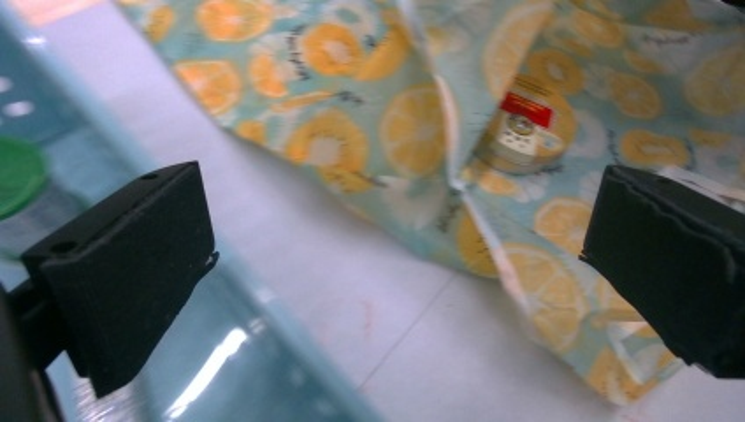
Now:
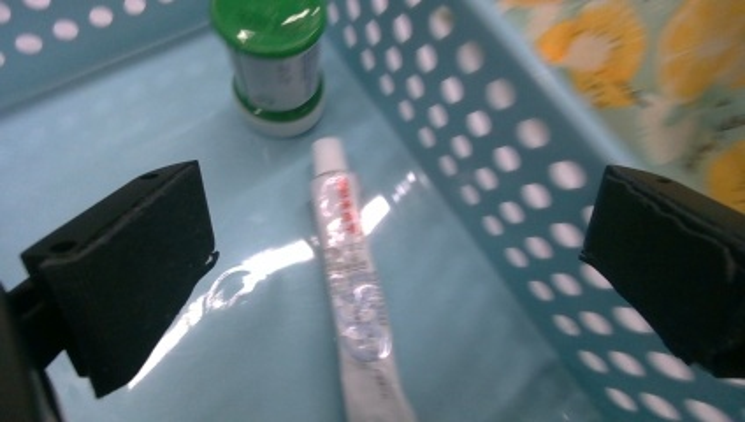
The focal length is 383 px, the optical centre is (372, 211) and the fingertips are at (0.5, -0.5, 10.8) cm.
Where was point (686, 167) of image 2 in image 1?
[440, 228]
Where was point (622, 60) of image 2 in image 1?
[352, 154]
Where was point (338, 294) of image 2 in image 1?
out of view
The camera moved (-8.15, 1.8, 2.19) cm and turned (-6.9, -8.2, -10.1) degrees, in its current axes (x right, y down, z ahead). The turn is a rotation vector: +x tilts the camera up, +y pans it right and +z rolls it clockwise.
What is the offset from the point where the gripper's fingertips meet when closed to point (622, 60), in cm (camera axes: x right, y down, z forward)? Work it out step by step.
Match in image 1: (352, 154)
Lens distortion: small
With the camera's turn undone = (352, 154) rotated by (6.9, 8.2, 10.1) degrees = (422, 108)
Parallax in x = 422 - 622 = -200 px
Pixels from centre = 422 - 372 = 50 px
Depth = (focal length * move right - pixels from centre * move ahead) / parallax = (383 * (-8.15) - 50 * 2.19) / (-200) = (-3121.45 - 109.5) / (-200) = -3230.95 / (-200) = 16.2 cm
Right of the camera ~ 10.8 cm
Down from the camera ~ -6.4 cm
Offset = (right, down, depth) - fingertips = (10.8, -6.4, 16.2) - (0.5, -0.5, 10.8) = (10.3, -5.9, 5.4) cm
Would closing now pinch that exact spot? no
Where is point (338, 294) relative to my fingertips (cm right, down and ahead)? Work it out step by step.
Match in image 1: out of view, so can't triangulate
Depth by eye ~ 13.8 cm
Right of the camera = (x - centre x) * depth / focal length = (338 - 372) * 13.8 / 383 = -1.2 cm
Down from the camera = (y - centre y) * depth / focal length = (294 - 211) * 13.8 / 383 = 3.0 cm
Offset = (right, down, depth) - fingertips = (-1.2, 3.0, 13.8) - (0.5, -0.5, 10.8) = (-1.7, 3.5, 3.0) cm
Would closing now pinch that exact spot? no
